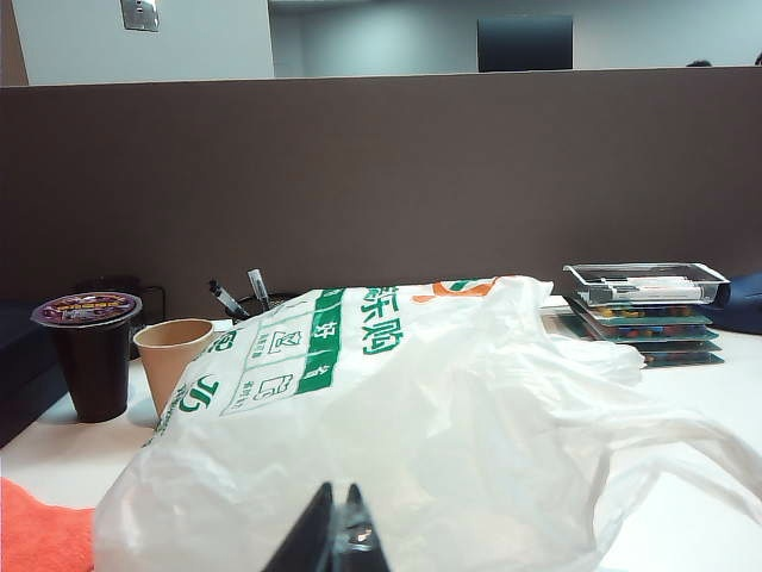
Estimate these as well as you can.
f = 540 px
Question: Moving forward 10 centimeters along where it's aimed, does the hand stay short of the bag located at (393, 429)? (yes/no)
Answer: yes

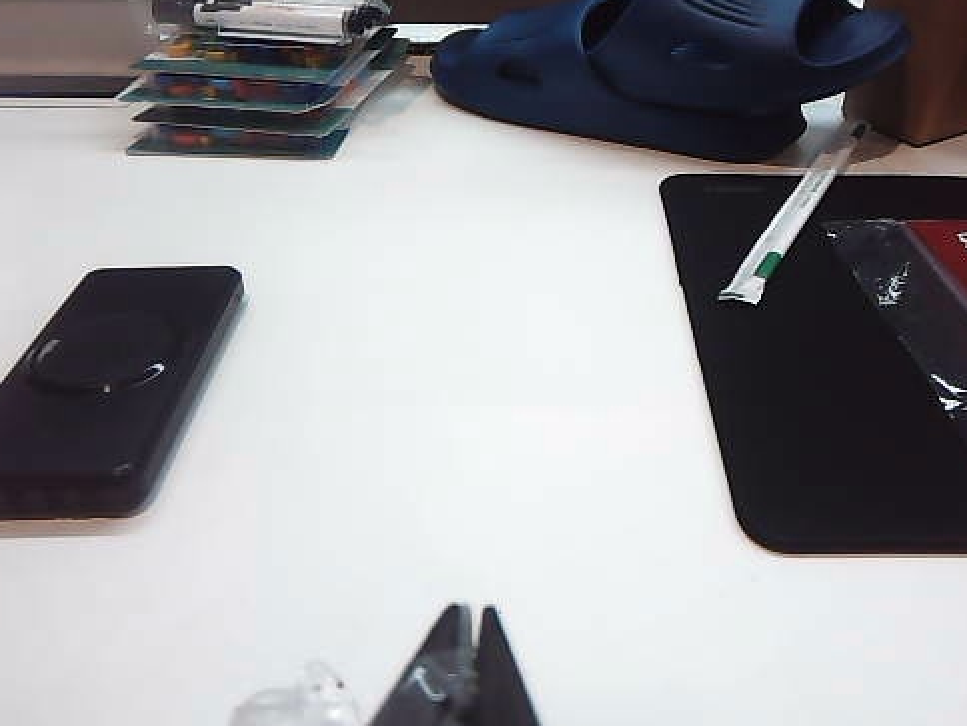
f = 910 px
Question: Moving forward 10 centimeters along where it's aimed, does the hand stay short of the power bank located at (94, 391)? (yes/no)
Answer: yes

